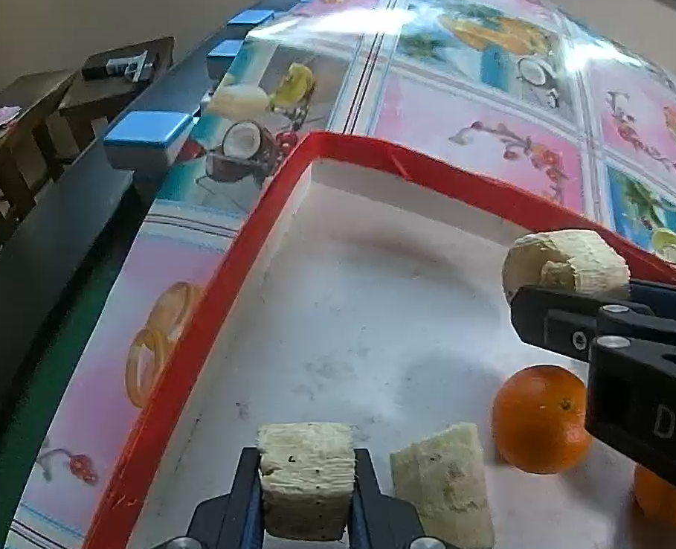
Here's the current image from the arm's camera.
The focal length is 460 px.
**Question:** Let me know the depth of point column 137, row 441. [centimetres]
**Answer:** 10.6 centimetres

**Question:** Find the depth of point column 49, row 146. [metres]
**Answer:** 1.168 metres

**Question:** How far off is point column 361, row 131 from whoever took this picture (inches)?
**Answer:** 8.9 inches

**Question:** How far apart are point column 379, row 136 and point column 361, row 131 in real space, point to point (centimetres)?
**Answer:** 1.0 centimetres

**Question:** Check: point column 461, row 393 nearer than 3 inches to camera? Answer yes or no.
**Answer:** No

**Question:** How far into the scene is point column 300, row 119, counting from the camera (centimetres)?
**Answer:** 22.4 centimetres

